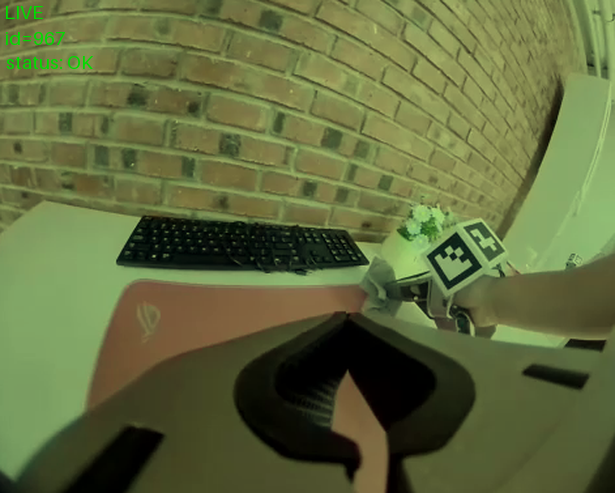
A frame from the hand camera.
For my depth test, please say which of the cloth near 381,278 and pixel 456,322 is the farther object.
The cloth near 381,278.
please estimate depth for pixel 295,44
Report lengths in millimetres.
~245mm.
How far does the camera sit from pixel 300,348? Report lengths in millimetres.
~78mm.
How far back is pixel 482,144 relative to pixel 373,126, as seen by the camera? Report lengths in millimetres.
~91mm.
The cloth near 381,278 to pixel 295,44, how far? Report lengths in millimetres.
~453mm.
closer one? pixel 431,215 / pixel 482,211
Pixel 431,215.
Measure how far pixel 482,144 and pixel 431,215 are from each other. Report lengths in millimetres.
~469mm.
